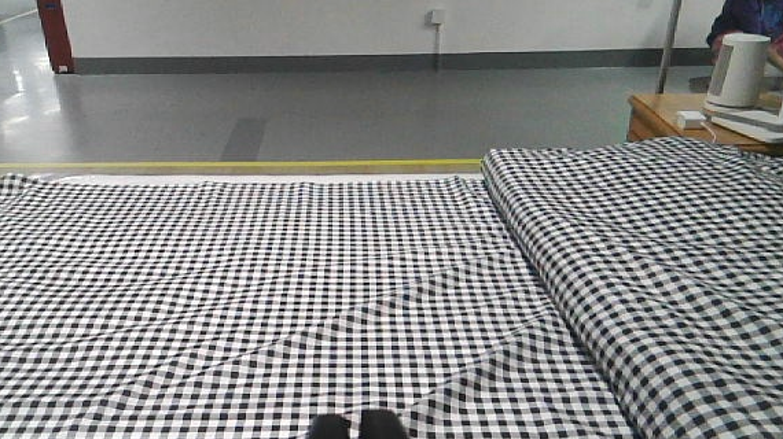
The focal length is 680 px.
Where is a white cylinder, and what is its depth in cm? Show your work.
Position in the image: (734, 88)
Edge pixels: (715, 65), (762, 75)
Apparent span = √((762 − 715)² + (75 − 65)²) = 48 px
True span ≈ 12.3 cm
Depth = focal length × true span / apparent span = 680 × 12.3 / 48 = 174.2 cm
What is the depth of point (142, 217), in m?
1.315
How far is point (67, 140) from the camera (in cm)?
364.4
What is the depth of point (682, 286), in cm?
87.5
